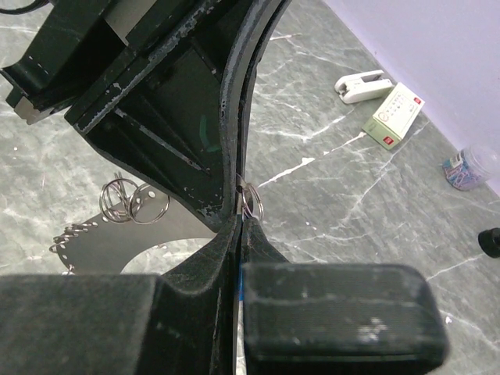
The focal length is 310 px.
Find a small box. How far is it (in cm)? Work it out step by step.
Pixel: (387, 126)
Edges: (381, 105), (409, 127)
Apparent size = √((409 - 381)² + (127 - 105)²) = 36 px
Actual size ≈ 5.4 cm
Distance = focal length · actual size / apparent size = 310 · 5.4 / 36 = 46.5 cm
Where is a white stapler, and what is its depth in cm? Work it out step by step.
Pixel: (362, 86)
Edges: (361, 73), (366, 99)
Apparent size = √((366 - 361)² + (99 - 73)²) = 26 px
Actual size ≈ 4.4 cm
Distance = focal length · actual size / apparent size = 310 · 4.4 / 26 = 52.5 cm
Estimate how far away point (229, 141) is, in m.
0.123
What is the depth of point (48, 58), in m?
0.097
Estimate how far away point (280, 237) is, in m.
0.355
